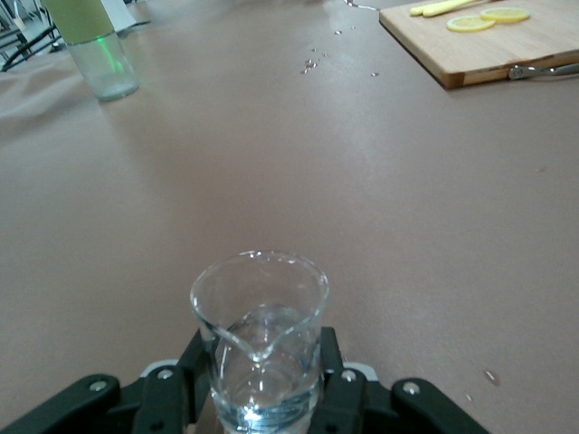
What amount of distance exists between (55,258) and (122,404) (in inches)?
8.12

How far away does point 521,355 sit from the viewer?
0.508 feet

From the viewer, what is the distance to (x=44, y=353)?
20.1 centimetres

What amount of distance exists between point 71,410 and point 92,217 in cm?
23.6

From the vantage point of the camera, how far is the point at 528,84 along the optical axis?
1.121ft

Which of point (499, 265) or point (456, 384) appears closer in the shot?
point (456, 384)

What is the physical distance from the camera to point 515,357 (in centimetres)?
15.5

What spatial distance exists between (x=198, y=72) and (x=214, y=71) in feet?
0.104

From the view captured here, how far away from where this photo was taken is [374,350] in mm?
169

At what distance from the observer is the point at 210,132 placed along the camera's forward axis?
388 millimetres

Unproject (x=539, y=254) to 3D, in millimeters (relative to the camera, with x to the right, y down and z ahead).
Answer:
(138, 20, 193)

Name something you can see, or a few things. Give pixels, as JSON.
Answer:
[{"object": "small glass pitcher", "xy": [260, 349]}]

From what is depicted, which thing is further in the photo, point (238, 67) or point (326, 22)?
point (326, 22)

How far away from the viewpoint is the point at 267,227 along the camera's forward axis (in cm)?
25.0

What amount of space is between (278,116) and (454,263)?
258 millimetres

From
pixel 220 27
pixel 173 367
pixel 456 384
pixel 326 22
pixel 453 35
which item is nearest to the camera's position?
pixel 173 367

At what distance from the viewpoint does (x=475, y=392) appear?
14.7 cm

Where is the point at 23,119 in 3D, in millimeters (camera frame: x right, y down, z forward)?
(-416, -153, 538)
